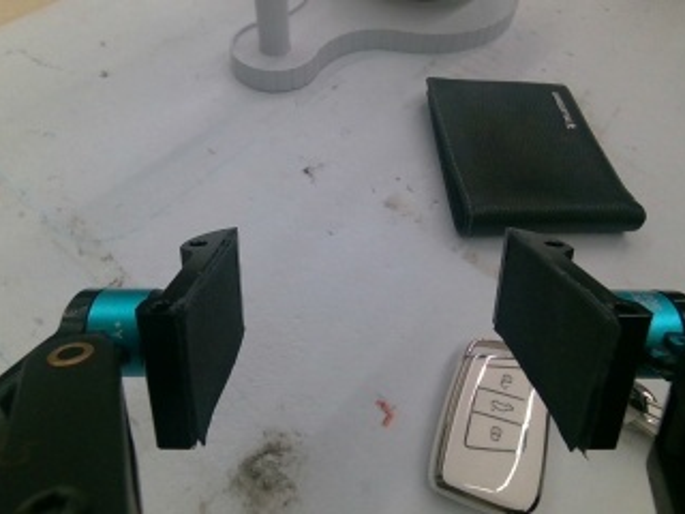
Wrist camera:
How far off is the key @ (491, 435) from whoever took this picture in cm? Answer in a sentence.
I'd estimate 18.2 cm.
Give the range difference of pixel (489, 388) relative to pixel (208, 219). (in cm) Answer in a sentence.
Depth difference is -5.0 cm.
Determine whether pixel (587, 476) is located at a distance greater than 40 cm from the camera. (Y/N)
N
